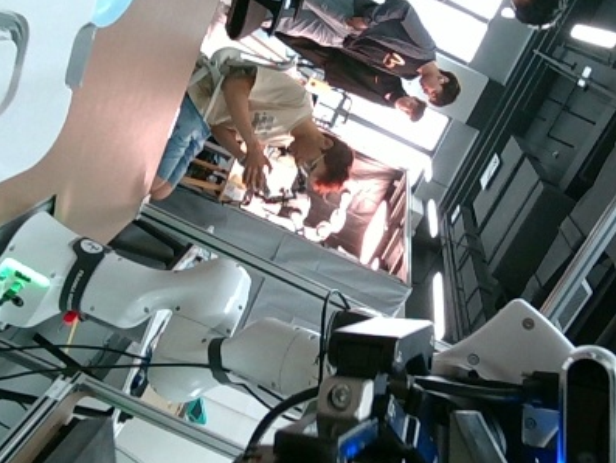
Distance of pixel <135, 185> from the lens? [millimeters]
Roughly 1603 millimeters from the viewpoint.

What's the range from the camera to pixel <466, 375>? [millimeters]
About 406 millimeters from the camera.

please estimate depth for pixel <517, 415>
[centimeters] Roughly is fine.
Estimated at 36 centimeters.

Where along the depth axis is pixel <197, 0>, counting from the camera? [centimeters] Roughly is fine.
Maybe 139 centimeters.

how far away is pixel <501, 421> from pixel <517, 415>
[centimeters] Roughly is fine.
About 1 centimeter.

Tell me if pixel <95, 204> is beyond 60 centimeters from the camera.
Yes

